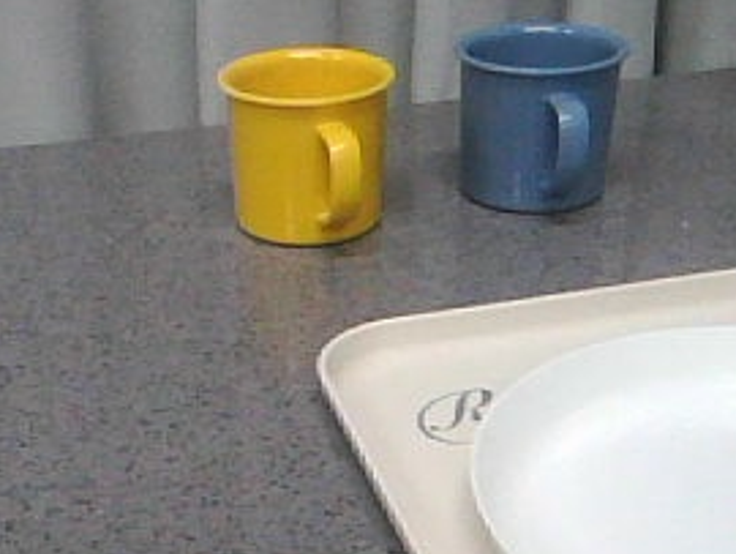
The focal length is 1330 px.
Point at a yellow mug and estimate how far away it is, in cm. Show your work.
Location: (306, 105)
Endpoints: (233, 146), (382, 146)
Apparent size = 382 - 233 = 149 px
True size ~ 6.6 cm
Distance from the camera = focal length * true size / apparent size = 1330 * 6.6 / 149 = 58.9 cm
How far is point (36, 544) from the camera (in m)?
0.401
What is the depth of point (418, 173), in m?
0.665
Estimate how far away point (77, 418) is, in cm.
46.6
